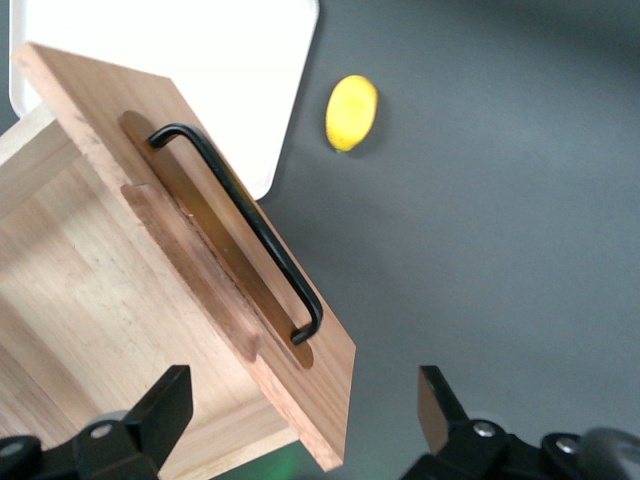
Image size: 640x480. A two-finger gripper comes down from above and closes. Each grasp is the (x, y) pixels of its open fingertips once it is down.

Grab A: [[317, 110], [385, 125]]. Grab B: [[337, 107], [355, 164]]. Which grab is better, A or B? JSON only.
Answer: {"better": "A", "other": "finger_hits_object"}

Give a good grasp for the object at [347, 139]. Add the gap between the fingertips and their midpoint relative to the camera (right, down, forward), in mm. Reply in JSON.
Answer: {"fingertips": [[322, 104], [380, 124]], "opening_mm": 74, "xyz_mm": [32, -150, 459]}

